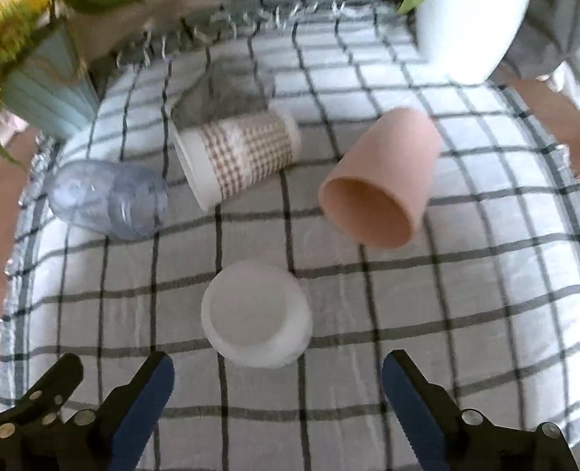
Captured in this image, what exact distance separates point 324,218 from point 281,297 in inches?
4.23

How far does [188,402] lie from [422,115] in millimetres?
299

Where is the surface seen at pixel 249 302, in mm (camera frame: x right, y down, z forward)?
(-22, 37, 168)

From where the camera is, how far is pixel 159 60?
0.411 meters

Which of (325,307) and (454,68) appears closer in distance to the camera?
(325,307)

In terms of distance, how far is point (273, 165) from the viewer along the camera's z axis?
0.825 feet

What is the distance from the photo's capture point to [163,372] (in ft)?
0.315

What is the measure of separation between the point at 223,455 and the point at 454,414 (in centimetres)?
18.9

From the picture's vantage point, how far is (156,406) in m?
0.085

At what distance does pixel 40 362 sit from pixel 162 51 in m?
0.471

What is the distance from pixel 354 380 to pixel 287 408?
5.2cm

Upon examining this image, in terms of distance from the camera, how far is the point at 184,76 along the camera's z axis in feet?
1.235

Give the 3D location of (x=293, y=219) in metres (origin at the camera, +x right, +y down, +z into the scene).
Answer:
(0.003, -0.014, 0.260)

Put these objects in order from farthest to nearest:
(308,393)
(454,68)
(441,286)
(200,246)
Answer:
(454,68), (200,246), (441,286), (308,393)

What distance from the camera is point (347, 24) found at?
390 mm

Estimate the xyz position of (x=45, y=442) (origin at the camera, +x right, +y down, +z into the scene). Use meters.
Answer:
(-0.070, 0.057, 0.051)

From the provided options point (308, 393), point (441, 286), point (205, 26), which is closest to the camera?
point (308, 393)

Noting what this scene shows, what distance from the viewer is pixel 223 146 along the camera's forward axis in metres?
0.221

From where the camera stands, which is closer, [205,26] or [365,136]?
[365,136]

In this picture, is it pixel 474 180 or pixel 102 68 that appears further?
pixel 102 68

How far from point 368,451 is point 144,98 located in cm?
47.8

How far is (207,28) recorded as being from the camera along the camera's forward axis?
1.274ft

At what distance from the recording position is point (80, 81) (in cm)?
31.5
